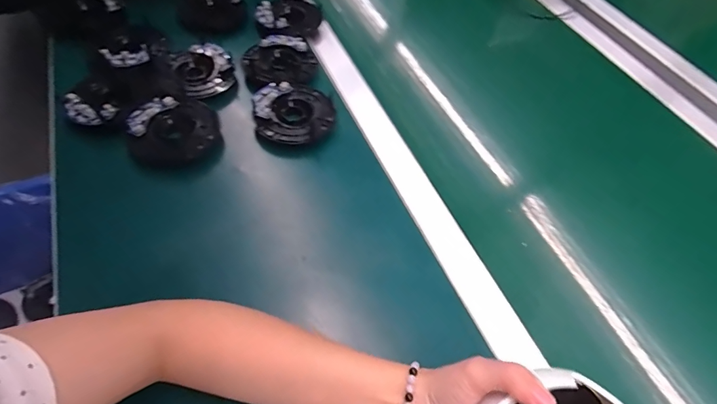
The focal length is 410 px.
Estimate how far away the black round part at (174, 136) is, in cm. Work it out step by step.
Opposite edges: (126, 131), (221, 132)
Real size ≈ 11.2 cm
Size in the image = √((221 − 126)² + (132 − 131)²) = 95 px
Depth = focal length × real size ÷ size in the image = 410 × 11.2 ÷ 95 = 48.3 cm
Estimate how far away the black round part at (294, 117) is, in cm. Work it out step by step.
Opposite edges: (252, 113), (335, 113)
Real size ≈ 10.4 cm
Size in the image = 335 − 252 = 83 px
Depth = focal length × real size ÷ size in the image = 410 × 10.4 ÷ 83 = 51.4 cm
